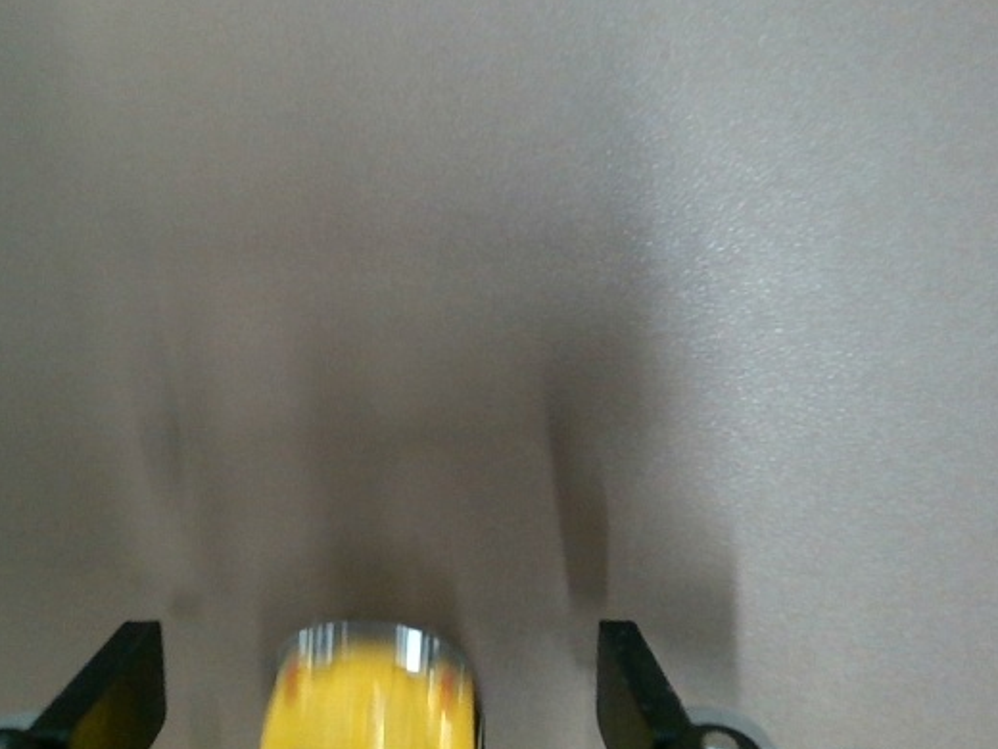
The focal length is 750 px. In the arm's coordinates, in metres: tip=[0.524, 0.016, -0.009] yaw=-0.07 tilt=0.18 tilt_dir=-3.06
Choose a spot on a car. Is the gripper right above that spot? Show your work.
Car: at (369, 738)
Where the gripper would land: (381, 635)
Error right in the picture ≈ 0.005 m
Error up in the picture ≈ -0.003 m
Picture right, in the arm's axes = (cos(yaw), sin(yaw)) = (cos(-0.07), sin(-0.07)) = (0.998, -0.070)
Picture up, in the arm's axes = (-sin(yaw), cos(yaw)) = (0.070, 0.998)
Move = error right × picture right + error up × picture up = 0.005 × (0.998, -0.070) + (-0.003) × (0.070, 0.998) = (0.005, -0.003) m
Goal = tip + move = (0.524, 0.016) + (0.005, -0.003) = (0.529, 0.013) m
Length of the move = √(0.005² + (-0.003)²) = 0.006 m
Lined up (within 0.02 m)? 0.006 < 0.02, so yes
